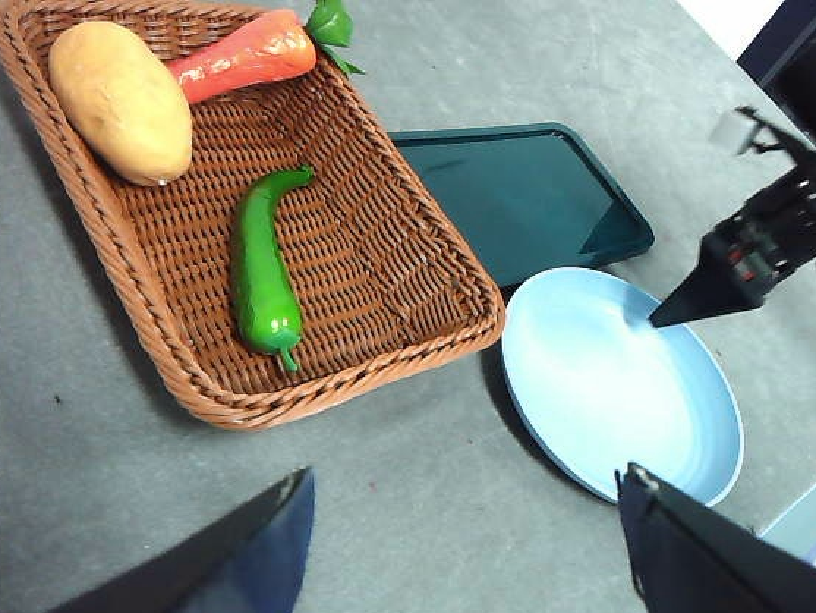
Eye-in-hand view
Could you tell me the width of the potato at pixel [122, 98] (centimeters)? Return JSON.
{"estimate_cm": 5.8}
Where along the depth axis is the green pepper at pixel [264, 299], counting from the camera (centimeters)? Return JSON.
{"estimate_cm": 34.9}
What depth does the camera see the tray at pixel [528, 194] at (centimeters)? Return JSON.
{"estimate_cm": 57.9}
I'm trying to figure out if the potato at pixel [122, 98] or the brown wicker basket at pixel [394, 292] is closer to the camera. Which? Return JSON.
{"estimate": "potato"}
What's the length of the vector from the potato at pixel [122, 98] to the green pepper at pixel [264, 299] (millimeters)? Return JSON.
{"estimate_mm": 126}
